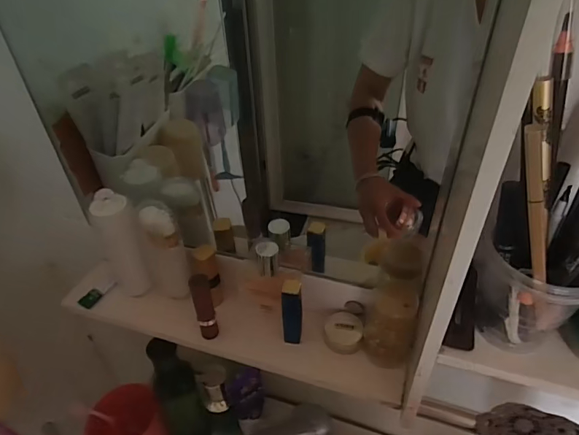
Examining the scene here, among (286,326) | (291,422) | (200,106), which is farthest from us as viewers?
(200,106)

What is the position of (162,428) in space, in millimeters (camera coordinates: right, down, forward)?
(-174, 287, 569)

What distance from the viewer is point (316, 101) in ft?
6.17

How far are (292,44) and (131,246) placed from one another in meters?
1.46

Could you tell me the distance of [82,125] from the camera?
0.59 meters

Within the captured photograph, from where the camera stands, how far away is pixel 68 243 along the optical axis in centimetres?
63.1

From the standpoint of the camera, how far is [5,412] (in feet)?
1.51

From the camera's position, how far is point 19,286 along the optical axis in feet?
1.89

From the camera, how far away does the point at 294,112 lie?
188.7cm

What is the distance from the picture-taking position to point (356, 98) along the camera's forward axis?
0.88 m

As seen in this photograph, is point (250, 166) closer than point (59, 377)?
No

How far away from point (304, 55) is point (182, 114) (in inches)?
44.02

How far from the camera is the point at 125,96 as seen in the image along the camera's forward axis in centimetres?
55.3

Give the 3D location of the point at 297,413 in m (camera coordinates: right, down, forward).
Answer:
(0.010, 0.254, 0.539)

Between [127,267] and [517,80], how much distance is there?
1.421ft

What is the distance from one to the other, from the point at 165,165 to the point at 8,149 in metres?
0.20

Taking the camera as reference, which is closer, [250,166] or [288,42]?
[288,42]

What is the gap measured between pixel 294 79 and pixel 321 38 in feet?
0.66

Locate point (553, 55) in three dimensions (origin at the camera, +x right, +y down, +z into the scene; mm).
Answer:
(135, -83, 212)

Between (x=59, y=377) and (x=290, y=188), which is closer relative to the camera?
(x=59, y=377)

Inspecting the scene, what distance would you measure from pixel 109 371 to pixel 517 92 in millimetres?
815

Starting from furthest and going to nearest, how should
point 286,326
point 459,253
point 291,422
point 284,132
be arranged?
point 284,132 > point 291,422 > point 286,326 > point 459,253

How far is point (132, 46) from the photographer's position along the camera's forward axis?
692mm
